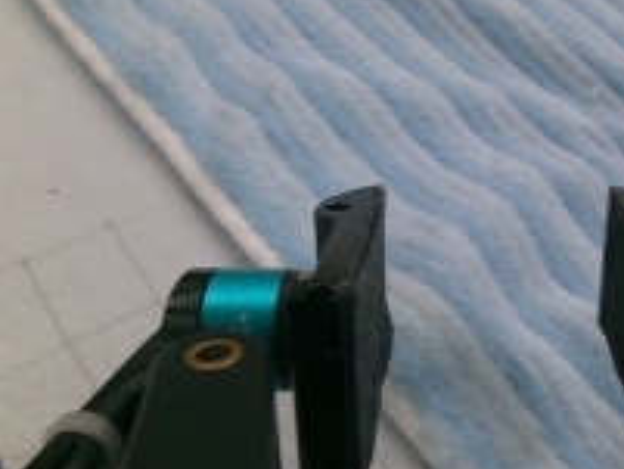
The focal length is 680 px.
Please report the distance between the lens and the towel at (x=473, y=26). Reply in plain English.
Along the camera's viewing axis, the towel at (x=473, y=26) is 24.0cm out.
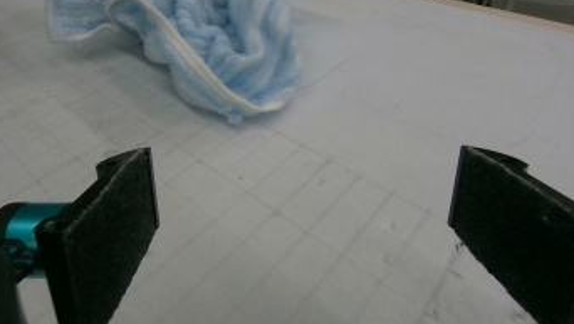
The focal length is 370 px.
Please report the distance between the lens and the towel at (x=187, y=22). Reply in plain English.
Along the camera's viewing axis, the towel at (x=187, y=22) is 24.7cm out.
